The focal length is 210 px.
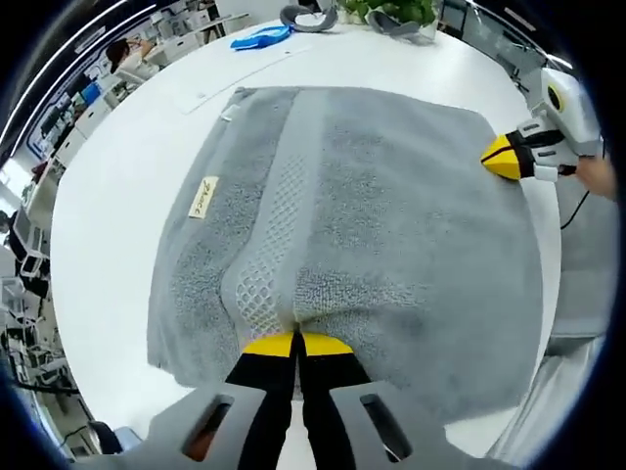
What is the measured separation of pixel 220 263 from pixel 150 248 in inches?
3.83

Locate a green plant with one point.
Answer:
(392,11)

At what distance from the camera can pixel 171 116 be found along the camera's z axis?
0.247 metres

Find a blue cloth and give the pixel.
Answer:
[259,38]

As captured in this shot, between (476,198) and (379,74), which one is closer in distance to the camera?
(476,198)

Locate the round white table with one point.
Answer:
(128,177)

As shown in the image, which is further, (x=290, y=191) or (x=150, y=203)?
(x=150, y=203)

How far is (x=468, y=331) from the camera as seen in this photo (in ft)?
0.331

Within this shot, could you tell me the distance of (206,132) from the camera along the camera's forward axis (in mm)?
208

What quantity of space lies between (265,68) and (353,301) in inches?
15.16

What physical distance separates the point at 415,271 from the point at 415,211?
0.045m

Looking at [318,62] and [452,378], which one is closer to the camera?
[452,378]

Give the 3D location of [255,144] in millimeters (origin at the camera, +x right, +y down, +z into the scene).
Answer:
(-45, -85, 172)

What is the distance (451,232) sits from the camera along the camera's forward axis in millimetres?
130

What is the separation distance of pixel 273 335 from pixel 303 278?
3.7 cm

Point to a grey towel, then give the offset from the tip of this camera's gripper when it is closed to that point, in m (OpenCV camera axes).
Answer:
[372,214], offset (0.049, -0.067, 0.013)

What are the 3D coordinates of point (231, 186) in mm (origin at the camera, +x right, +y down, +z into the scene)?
(-59, -41, 155)

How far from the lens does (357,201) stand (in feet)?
0.468

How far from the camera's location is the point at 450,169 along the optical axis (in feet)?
0.487

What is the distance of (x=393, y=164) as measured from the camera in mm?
153

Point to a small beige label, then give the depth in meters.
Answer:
(203, 197), 0.154 meters

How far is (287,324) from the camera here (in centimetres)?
10.9
